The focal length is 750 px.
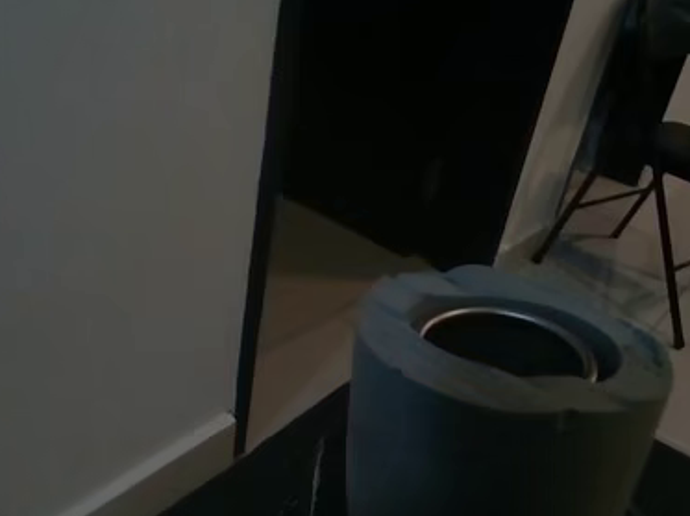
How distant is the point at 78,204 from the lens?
0.629 meters

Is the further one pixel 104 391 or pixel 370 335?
pixel 104 391

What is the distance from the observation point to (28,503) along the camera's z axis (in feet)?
2.428

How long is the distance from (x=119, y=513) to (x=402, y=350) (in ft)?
2.869

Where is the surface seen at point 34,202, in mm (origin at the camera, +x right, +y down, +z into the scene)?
(-244, -43, 594)

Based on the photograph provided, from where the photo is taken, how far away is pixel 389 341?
6.6 centimetres

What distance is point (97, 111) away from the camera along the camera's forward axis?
604 millimetres

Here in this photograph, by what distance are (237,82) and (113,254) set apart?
200 millimetres

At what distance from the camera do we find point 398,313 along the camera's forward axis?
0.071m

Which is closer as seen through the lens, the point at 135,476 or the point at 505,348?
the point at 505,348

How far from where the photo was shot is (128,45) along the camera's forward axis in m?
0.600

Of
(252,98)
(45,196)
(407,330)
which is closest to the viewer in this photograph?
(407,330)

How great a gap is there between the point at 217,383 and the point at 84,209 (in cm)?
35.0

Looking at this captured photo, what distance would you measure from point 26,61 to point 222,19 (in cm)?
19.1

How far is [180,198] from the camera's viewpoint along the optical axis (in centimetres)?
73.0

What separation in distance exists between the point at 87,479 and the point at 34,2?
19.81 inches

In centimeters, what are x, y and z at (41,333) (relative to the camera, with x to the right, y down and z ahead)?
(-26.7, 6.8, 66.1)

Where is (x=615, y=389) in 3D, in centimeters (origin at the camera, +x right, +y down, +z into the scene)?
(2.3, 1.1, 6.1)

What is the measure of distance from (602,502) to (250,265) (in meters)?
0.813

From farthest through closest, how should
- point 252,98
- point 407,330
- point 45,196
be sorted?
point 252,98 → point 45,196 → point 407,330

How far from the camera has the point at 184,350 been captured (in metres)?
0.837

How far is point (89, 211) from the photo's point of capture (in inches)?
25.37

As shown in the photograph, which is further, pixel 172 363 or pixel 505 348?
pixel 172 363
